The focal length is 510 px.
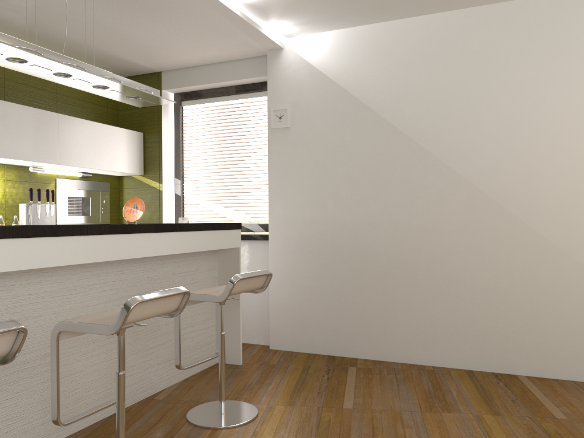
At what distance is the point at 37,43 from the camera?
4287 mm

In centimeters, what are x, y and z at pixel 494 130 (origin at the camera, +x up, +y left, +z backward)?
(66, -151, -377)

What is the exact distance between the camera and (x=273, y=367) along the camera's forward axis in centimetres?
395

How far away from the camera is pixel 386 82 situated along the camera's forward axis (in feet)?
13.4

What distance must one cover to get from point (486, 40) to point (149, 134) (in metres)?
3.28

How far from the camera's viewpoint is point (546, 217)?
3632 millimetres

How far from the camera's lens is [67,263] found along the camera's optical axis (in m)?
2.47

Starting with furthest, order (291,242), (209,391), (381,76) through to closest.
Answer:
1. (291,242)
2. (381,76)
3. (209,391)

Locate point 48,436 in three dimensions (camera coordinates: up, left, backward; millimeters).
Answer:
(-1120, 1255, -2604)

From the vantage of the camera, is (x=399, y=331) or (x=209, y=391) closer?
(x=209, y=391)

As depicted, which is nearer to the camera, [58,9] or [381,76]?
[58,9]

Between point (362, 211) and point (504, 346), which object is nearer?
point (504, 346)

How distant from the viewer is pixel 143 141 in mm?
5221

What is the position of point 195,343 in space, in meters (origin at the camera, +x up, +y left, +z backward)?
(-0.94, 0.73, -3.82)

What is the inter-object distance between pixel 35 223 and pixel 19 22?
1.58 metres

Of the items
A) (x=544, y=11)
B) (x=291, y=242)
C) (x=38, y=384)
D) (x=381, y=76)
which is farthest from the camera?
(x=291, y=242)

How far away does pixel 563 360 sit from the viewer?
3590 millimetres

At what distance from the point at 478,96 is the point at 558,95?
1.75ft

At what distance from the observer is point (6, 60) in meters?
2.60

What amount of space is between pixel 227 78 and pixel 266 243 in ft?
5.33

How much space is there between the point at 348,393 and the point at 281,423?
65cm

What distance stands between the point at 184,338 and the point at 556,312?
8.78 ft

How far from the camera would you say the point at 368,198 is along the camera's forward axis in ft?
13.6
